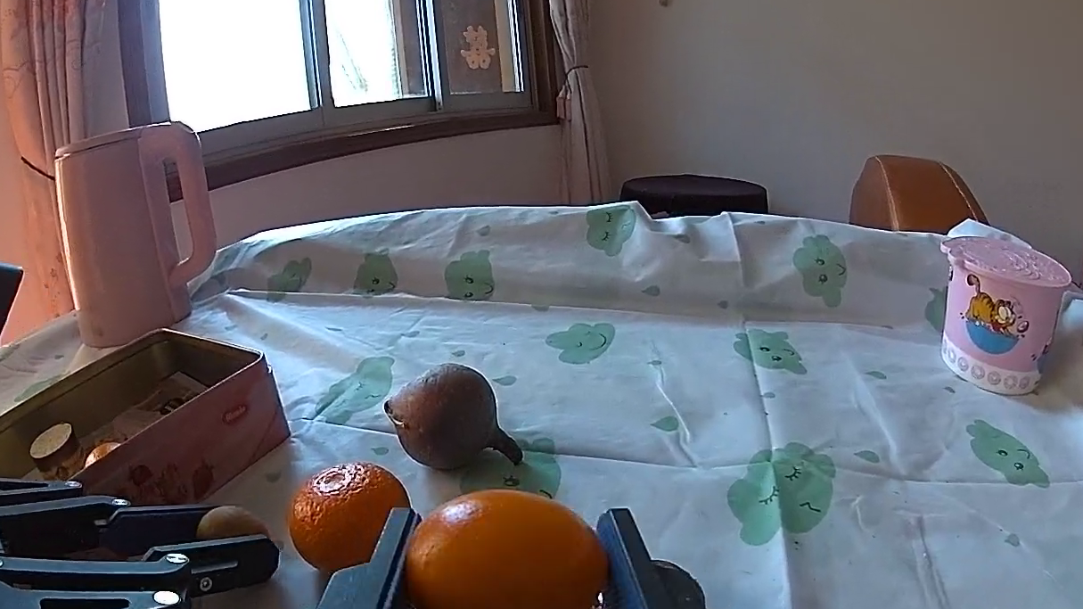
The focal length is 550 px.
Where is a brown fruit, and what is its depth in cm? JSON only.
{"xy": [447, 413], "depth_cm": 22.9}
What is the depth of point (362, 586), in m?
0.086
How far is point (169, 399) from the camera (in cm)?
32.8
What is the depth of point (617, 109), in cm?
234.5
